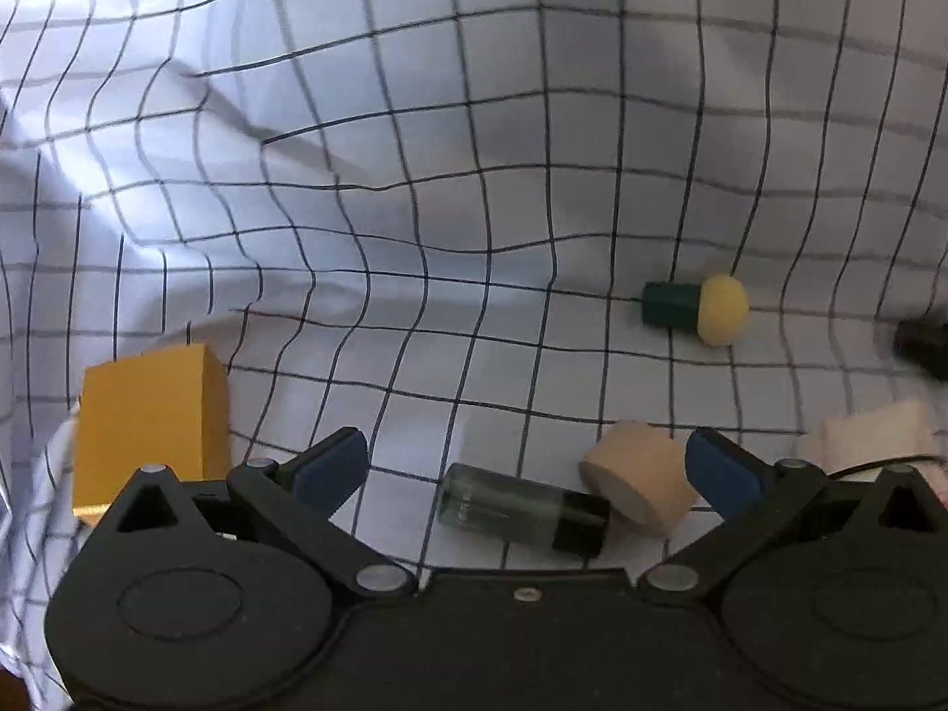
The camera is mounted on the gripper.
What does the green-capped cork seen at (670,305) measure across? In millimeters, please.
28 millimeters.
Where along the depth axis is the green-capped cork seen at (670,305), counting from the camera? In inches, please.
9 inches.
